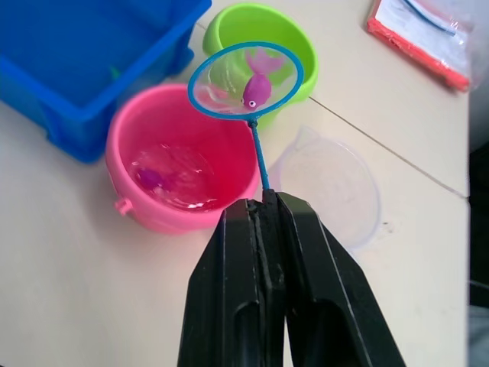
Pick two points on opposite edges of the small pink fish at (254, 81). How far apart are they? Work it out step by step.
True size ≈ 3.7 cm
Opposite edges: (245, 106), (266, 54)
Size in pixels = √((266 - 245)² + (106 - 54)²) = 56 px
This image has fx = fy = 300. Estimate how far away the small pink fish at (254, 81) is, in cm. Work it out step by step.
Depth = focal length × true size / size in pixels = 300 × 3.7 / 56 = 19.8 cm
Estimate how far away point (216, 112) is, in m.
0.20
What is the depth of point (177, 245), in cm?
26.0
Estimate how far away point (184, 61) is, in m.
0.32
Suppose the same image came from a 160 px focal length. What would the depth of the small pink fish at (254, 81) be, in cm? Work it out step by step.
Depth = focal length × true size / size in pixels = 160 × 3.7 / 56 = 10.6 cm
